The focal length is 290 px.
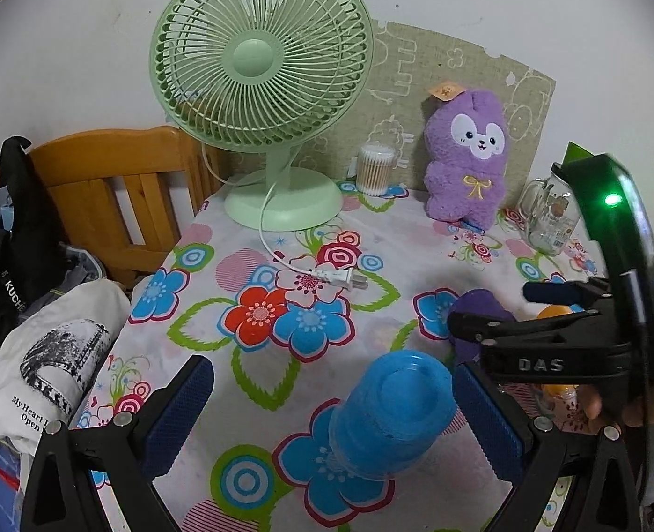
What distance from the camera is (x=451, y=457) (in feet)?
0.543

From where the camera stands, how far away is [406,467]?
15.8 cm

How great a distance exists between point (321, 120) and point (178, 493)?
1.136ft

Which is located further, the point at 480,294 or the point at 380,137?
the point at 380,137

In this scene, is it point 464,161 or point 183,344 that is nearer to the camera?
point 183,344

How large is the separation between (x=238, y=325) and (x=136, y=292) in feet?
1.263

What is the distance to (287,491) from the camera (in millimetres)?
147

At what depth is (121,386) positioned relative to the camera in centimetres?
18.5

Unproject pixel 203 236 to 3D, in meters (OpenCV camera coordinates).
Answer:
(-0.158, -0.039, 0.345)

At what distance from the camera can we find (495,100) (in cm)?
34.6

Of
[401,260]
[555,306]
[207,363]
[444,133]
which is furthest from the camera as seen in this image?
[444,133]

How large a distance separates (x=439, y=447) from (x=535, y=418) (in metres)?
0.144

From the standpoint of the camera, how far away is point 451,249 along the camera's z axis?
0.358 meters

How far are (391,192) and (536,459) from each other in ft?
1.503

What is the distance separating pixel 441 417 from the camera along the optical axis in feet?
0.394

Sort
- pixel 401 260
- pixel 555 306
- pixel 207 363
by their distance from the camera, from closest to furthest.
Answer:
pixel 207 363
pixel 555 306
pixel 401 260

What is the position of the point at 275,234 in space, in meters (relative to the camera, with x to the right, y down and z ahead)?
(-0.065, -0.040, 0.357)

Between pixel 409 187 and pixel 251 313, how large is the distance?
0.368 meters

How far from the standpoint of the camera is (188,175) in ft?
1.482

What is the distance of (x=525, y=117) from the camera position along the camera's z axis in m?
0.368

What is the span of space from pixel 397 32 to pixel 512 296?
16.05 inches

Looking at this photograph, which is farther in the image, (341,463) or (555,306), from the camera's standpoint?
(555,306)

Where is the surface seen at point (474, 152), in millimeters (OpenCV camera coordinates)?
(208, -163, 346)
